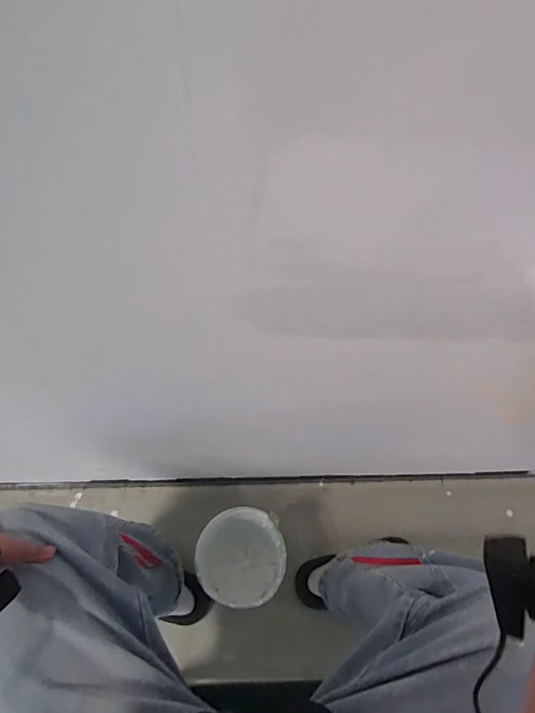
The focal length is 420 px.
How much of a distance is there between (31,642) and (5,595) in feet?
0.228

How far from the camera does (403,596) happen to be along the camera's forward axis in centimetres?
56.9

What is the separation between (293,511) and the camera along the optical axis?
945 millimetres

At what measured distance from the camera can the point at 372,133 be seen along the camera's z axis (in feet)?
0.835

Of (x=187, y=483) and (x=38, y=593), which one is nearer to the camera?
(x=38, y=593)

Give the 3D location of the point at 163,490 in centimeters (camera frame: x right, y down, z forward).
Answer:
(-23.7, 30.6, 96.7)

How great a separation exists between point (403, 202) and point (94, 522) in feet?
1.830

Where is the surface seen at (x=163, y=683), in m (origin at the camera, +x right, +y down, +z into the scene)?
(-0.120, 0.377, 0.487)

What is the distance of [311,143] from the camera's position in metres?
0.252

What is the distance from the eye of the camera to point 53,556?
0.522 meters

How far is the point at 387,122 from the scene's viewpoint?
25.2 centimetres

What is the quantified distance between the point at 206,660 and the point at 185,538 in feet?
0.779

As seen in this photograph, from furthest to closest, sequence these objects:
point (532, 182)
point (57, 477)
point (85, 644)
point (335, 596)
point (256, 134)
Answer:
1. point (57, 477)
2. point (335, 596)
3. point (85, 644)
4. point (532, 182)
5. point (256, 134)

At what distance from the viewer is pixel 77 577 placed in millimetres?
522

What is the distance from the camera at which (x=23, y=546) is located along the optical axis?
50.4cm

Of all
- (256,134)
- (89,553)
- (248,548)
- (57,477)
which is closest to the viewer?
(256,134)

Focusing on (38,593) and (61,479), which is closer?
(38,593)

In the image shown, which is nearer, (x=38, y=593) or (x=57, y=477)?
(x=38, y=593)

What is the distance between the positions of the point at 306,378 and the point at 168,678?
1.660 ft

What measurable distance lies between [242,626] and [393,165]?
915mm

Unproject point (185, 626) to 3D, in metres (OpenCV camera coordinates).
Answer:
(-0.162, 0.533, 0.836)

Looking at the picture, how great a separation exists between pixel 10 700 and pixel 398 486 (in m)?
0.812

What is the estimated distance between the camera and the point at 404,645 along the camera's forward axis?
531mm
